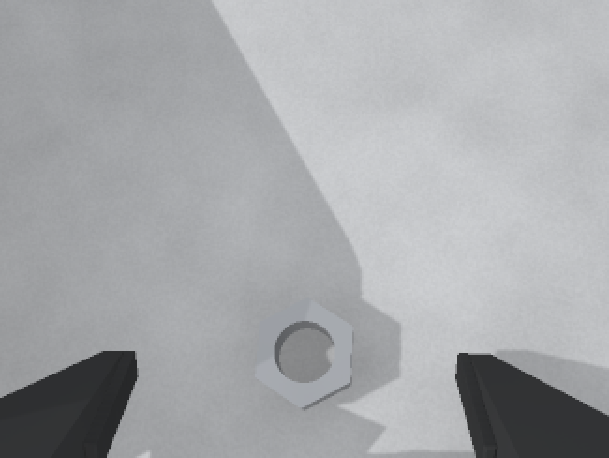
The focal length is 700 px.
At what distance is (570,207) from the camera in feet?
0.521

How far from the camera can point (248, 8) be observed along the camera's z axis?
18.0 cm

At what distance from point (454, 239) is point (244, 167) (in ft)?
0.170

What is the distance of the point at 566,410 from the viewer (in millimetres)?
119

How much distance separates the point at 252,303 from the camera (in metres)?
0.158

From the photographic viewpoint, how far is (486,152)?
164mm

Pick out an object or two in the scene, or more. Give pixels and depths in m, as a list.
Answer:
- nut [295,323]: 0.147 m

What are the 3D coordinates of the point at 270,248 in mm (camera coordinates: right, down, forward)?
(-8, 4, 161)

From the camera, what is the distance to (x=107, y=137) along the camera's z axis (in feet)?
0.565

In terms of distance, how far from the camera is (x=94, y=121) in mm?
174

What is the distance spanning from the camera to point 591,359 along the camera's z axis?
149 millimetres

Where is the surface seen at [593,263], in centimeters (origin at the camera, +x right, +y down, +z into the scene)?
(6.4, 0.8, 15.5)
